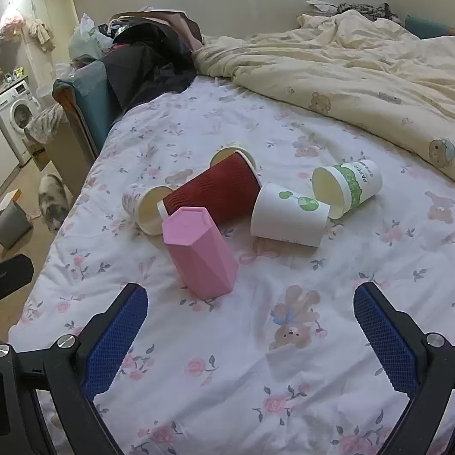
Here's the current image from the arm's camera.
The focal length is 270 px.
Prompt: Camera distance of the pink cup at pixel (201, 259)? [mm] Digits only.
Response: 244

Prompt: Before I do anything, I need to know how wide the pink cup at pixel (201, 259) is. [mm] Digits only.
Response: 56

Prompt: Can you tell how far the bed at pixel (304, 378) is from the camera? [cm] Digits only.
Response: 20.1

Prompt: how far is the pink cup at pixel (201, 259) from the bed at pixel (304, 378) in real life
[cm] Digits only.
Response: 14.7

